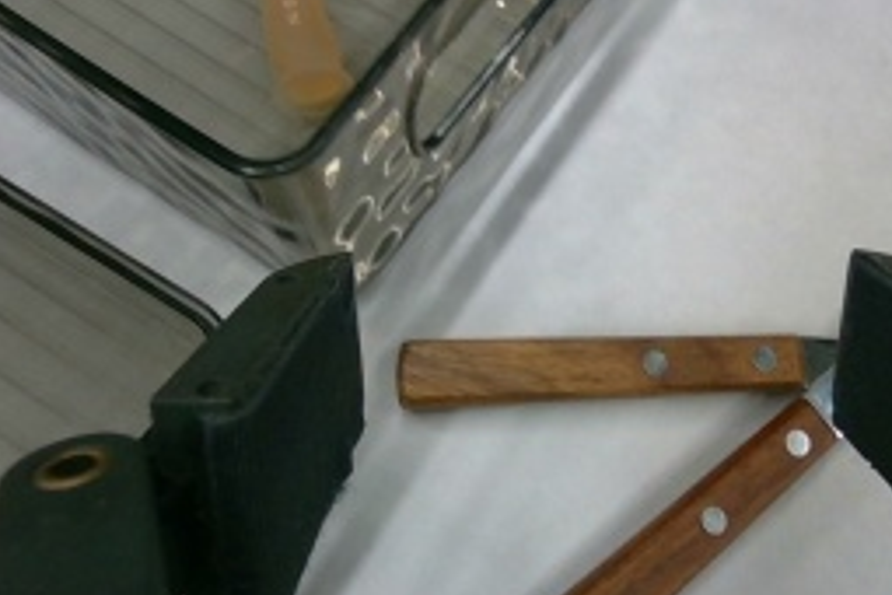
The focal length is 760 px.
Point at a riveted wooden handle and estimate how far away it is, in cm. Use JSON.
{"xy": [627, 589], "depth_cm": 16.4}
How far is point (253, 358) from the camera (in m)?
0.073
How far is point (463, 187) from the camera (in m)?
0.209
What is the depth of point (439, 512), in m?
0.177
